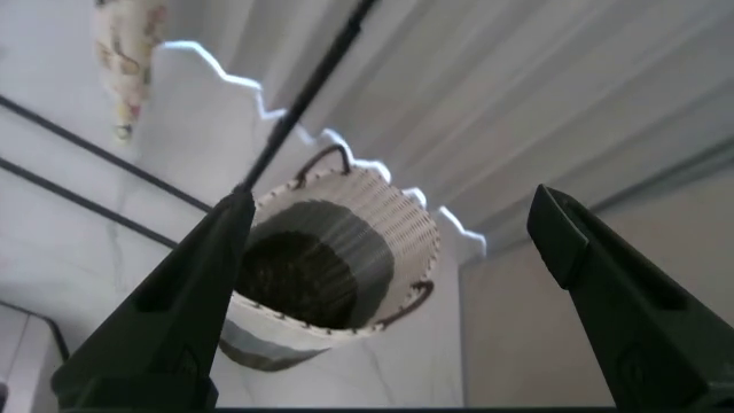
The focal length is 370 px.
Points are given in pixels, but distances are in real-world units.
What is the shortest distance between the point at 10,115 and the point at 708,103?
188.5 cm

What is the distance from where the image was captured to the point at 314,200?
0.885 metres

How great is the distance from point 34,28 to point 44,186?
495mm

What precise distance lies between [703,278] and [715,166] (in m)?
0.399

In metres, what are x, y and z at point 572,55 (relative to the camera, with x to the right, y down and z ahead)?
(0.599, -0.428, 1.065)

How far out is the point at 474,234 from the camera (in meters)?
1.739

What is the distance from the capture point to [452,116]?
1280 mm

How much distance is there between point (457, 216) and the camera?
1665 millimetres

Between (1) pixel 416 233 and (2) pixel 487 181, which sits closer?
(1) pixel 416 233

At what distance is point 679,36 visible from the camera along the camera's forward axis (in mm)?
990

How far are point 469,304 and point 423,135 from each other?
2.207 ft

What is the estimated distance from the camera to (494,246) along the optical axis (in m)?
1.686

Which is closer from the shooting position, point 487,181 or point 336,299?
point 336,299

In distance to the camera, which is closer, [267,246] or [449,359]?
[267,246]

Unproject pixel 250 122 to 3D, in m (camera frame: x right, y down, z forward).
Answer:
(-0.399, -0.280, 1.273)

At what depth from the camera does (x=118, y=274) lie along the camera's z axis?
83.8 cm

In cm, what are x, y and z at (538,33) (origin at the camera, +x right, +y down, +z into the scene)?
(48.4, -47.6, 103.2)

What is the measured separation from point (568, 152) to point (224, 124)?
46.92 inches

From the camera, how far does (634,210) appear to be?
1.193 m

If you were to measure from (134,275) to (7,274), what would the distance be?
22.1cm

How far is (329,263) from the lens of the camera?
3.464 feet
